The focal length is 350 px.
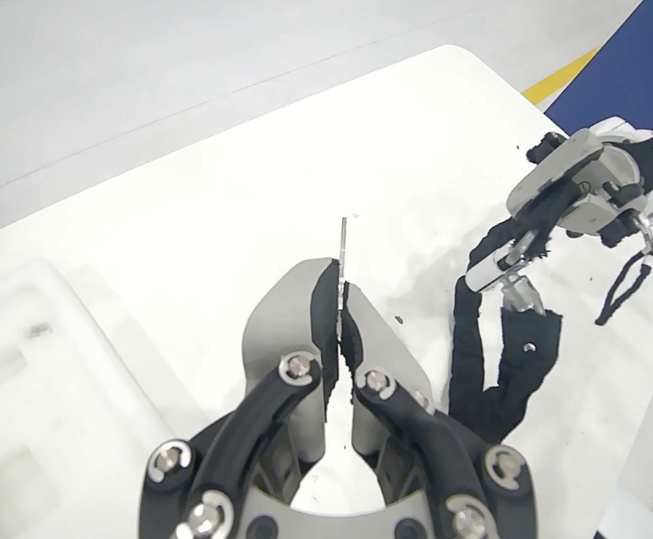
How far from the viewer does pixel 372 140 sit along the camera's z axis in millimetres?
484

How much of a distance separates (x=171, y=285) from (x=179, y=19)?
162.9 centimetres

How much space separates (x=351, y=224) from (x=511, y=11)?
2706 mm

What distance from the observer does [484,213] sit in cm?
46.9

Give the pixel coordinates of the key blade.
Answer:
(343, 250)

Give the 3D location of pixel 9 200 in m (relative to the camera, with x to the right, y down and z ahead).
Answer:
(-0.923, -0.204, 0.996)

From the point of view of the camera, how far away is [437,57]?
62.2 centimetres

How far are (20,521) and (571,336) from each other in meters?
0.55

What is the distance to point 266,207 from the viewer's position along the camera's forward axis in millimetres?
394

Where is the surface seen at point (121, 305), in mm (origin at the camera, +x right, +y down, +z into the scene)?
(-184, 32, 311)

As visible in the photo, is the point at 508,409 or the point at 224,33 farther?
the point at 224,33

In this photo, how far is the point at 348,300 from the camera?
118 millimetres

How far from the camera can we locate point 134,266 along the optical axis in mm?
330

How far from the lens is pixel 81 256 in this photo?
323 millimetres

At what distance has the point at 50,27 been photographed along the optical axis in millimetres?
1305

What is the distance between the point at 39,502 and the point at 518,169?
2.166 feet

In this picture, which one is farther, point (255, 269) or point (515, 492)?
point (255, 269)

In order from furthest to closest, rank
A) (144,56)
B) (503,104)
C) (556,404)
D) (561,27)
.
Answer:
(561,27) → (144,56) → (503,104) → (556,404)
